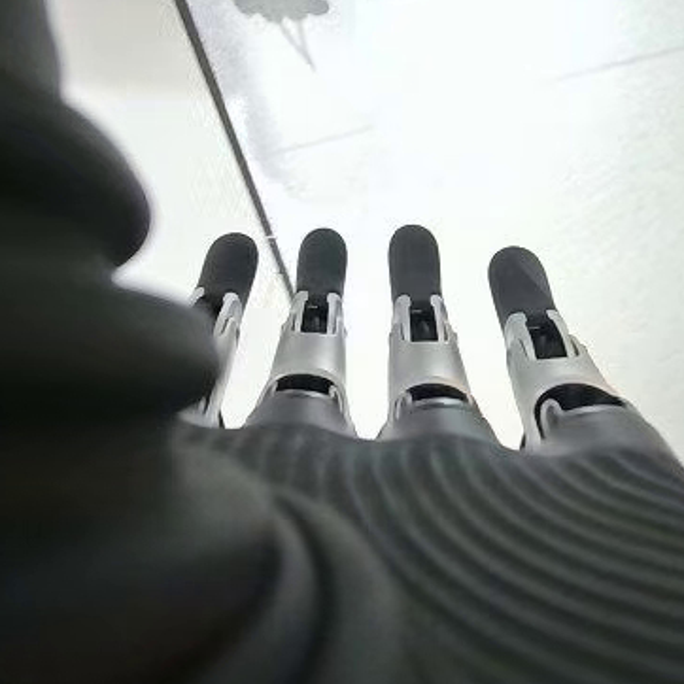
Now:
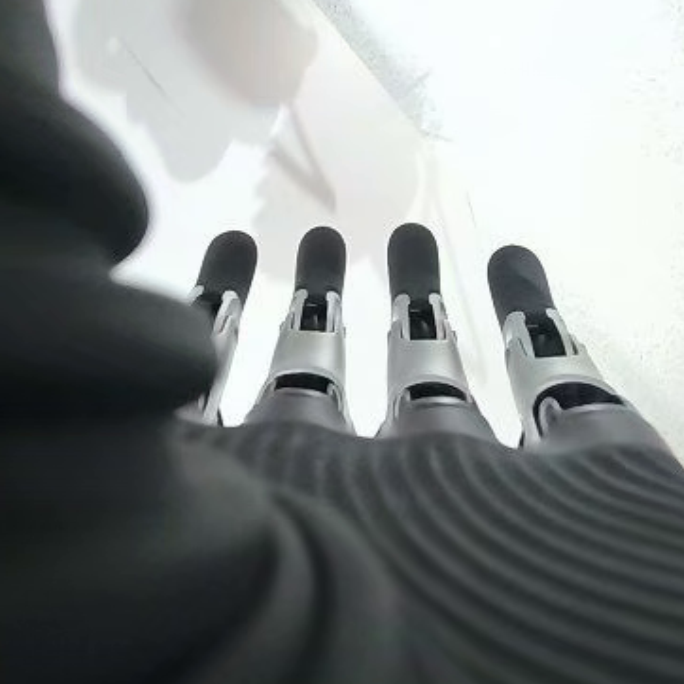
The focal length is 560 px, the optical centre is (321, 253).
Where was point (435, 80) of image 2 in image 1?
[297, 160]
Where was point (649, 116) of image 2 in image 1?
[468, 269]
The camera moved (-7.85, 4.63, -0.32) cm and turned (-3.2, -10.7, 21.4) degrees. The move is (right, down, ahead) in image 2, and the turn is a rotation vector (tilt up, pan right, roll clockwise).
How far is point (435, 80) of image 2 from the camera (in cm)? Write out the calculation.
In image 1: (297, 160)
Lens distortion: small
With the camera's turn undone = (297, 160) rotated by (3.2, 10.7, -21.4) degrees = (361, 124)
Shift in x = 361 - 435 = -74 px
Pixels from centre = 361 - 321 = 40 px
Depth = (focal length * move right - pixels from centre * move ahead) / shift = (560 * (-7.85) - 40 * (-0.32)) / (-74) = (-4396 - (-12.8)) / (-74) = -4383.2 / (-74) = 59.2 cm
